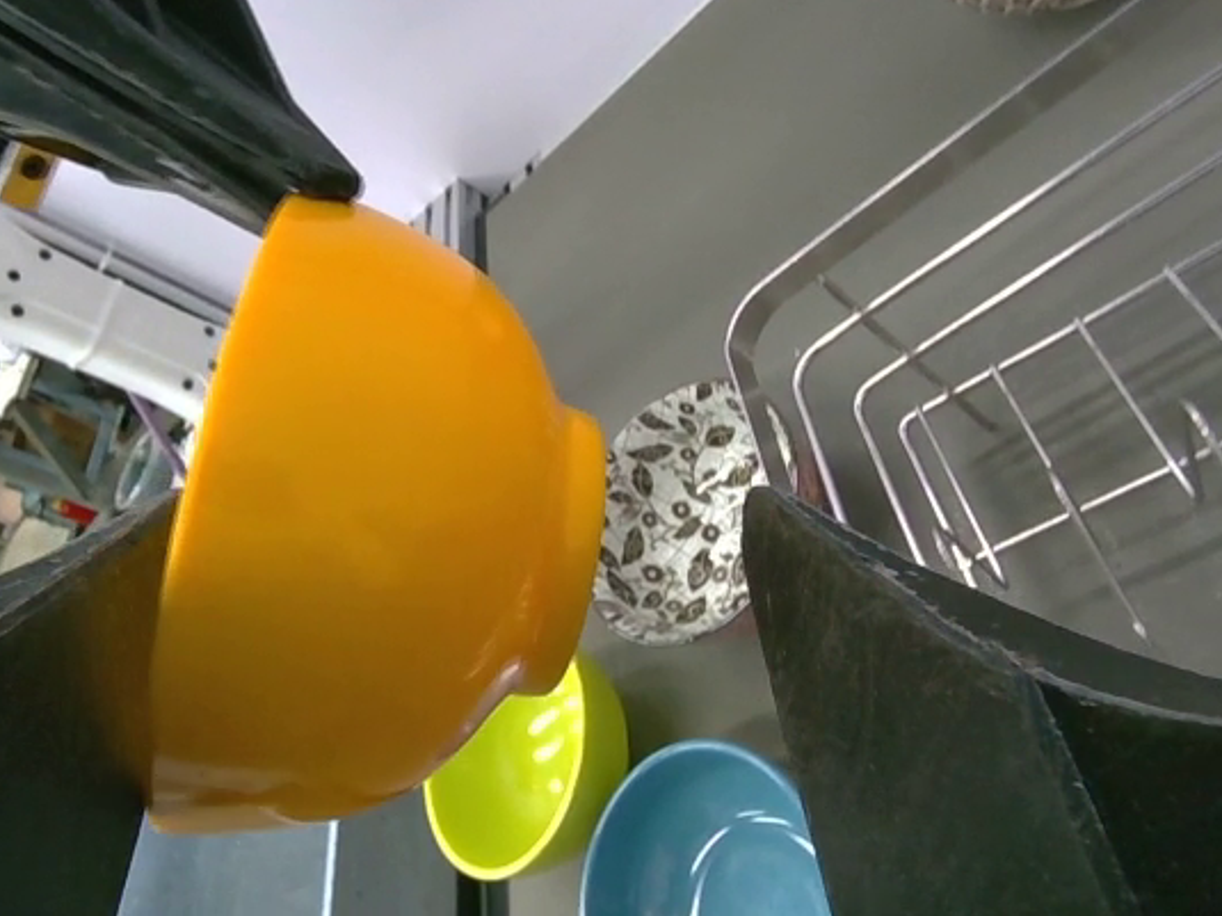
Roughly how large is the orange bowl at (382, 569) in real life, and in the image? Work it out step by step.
Actual size ≈ 8.6 cm
Edge pixels: (327, 818), (448, 253)
Size in pixels = √((448 − 327)² + (818 − 253)²) = 578 px
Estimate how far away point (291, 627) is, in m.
0.11
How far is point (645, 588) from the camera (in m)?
0.41
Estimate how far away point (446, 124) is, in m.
0.81
